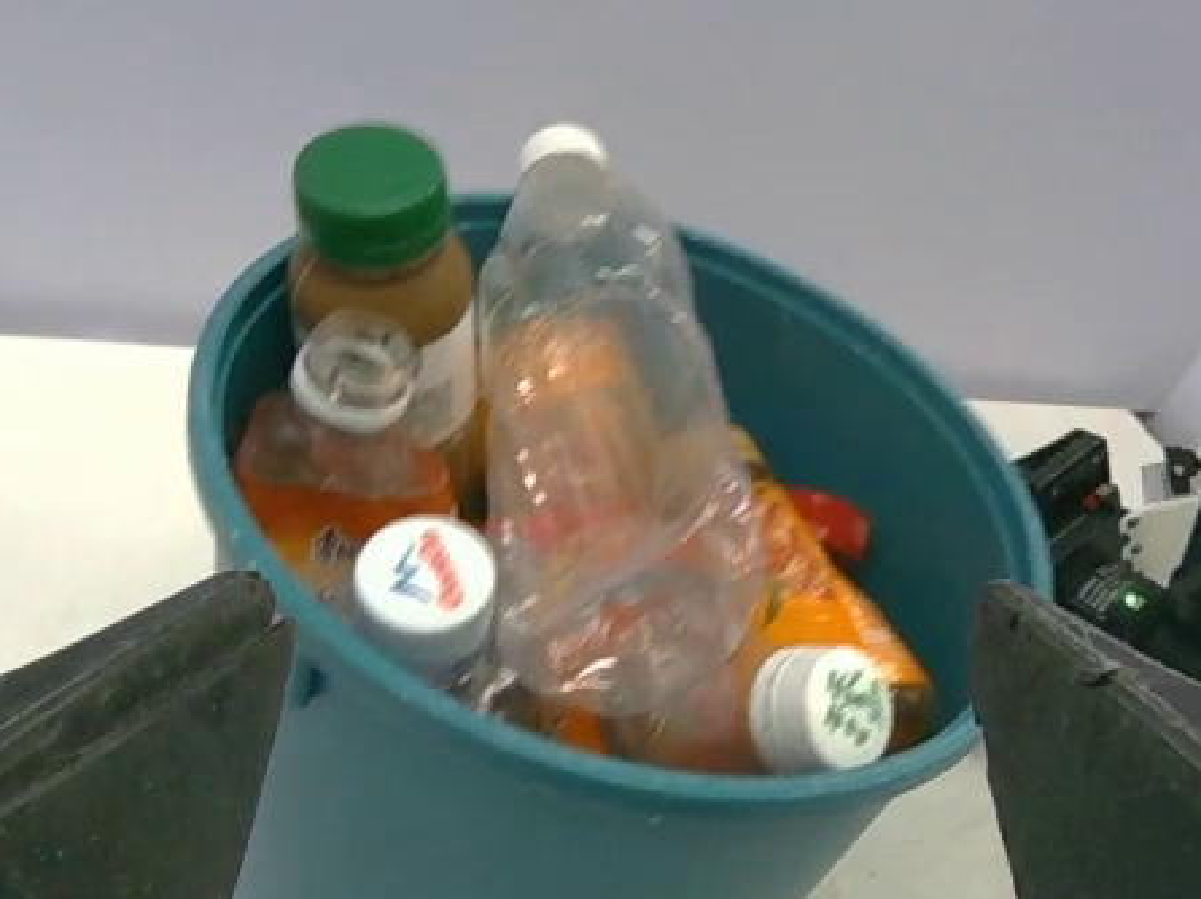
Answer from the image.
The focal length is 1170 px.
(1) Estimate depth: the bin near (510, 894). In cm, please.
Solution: ~27.8 cm
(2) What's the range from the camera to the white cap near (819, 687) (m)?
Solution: ~0.261 m
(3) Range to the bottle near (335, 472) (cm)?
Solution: ~30.9 cm
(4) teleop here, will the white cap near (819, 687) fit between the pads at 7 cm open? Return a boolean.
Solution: true
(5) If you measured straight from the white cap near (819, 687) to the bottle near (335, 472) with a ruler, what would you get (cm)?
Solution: ~13.9 cm
